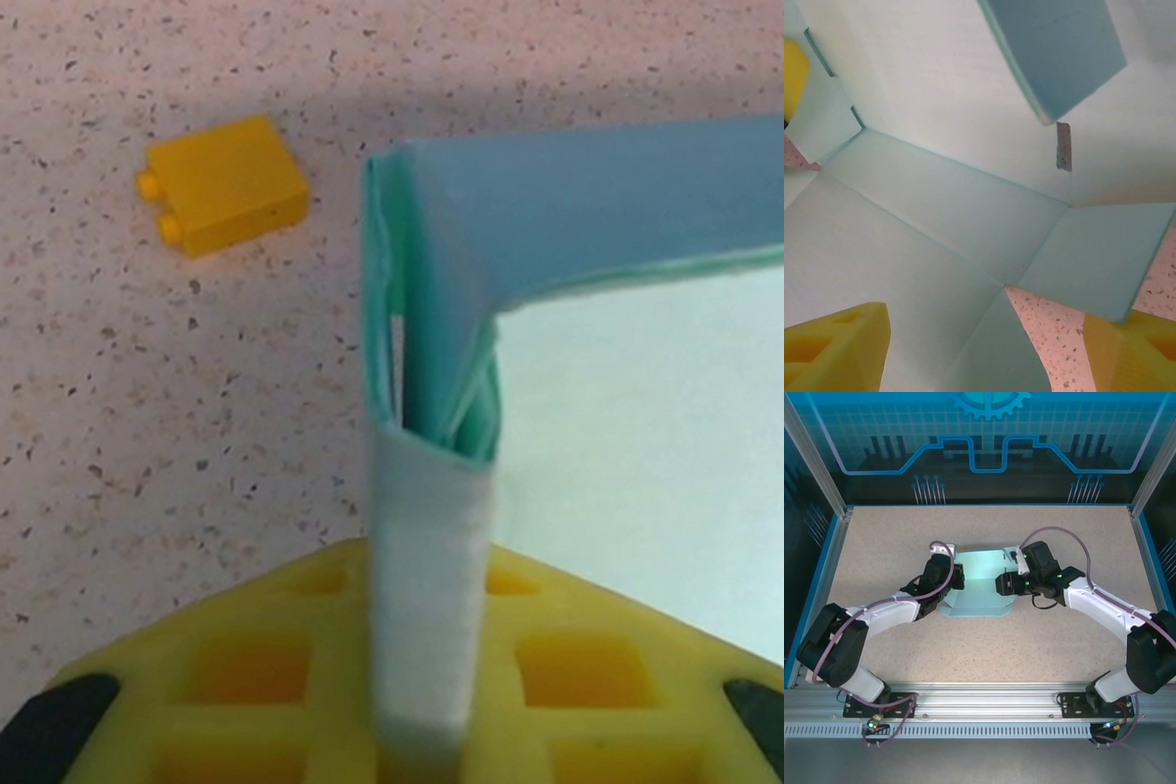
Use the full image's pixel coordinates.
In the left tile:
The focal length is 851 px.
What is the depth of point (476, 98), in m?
0.300
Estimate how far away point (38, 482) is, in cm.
20.5
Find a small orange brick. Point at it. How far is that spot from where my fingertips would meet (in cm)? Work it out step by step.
Where the fingertips would meet: at (418, 587), depth ≈ 9.3 cm
Small orange brick: at (225, 186), depth ≈ 24.1 cm
Forward = object depth - fingertip depth = 24.1 - 9.3 = 14.8 cm
Right of the fingertips ≈ -5.3 cm
Down from the fingertips ≈ -6.0 cm
Total distance = √(forward² + right² + down²) = √(14.8² + (-5.3)² + (-6.0)²) = 16.8 cm
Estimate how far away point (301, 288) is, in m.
0.247
